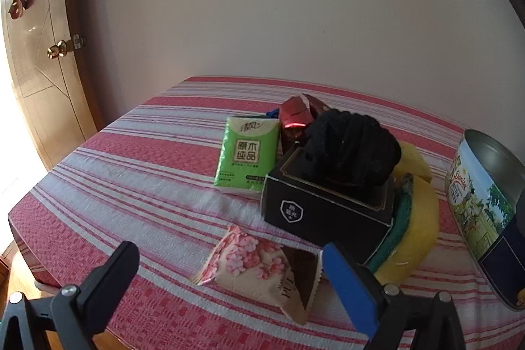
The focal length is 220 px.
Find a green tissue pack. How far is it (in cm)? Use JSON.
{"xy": [251, 140], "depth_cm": 19.0}
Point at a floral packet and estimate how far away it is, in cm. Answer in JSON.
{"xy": [259, 269], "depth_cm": 12.5}
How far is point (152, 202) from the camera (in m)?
0.204
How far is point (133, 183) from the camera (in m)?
0.227
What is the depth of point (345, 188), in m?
0.132
